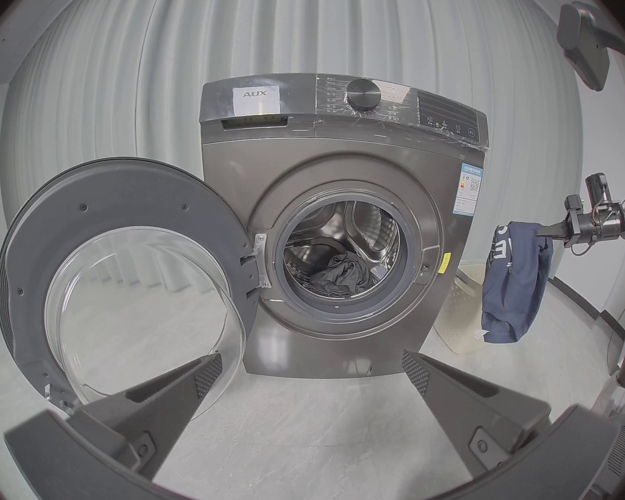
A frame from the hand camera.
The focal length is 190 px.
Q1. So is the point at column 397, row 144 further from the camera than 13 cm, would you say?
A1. Yes

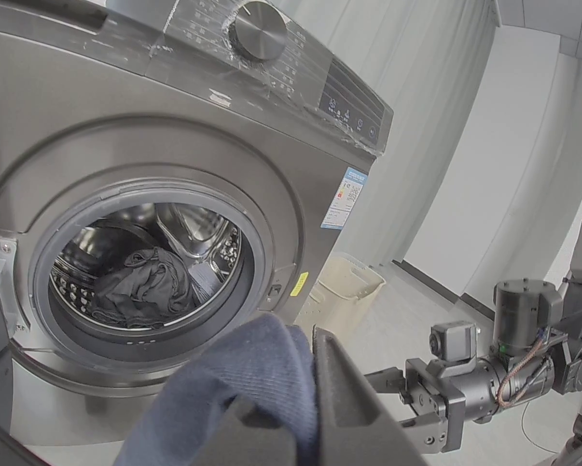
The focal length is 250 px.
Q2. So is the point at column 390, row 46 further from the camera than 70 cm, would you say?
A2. Yes

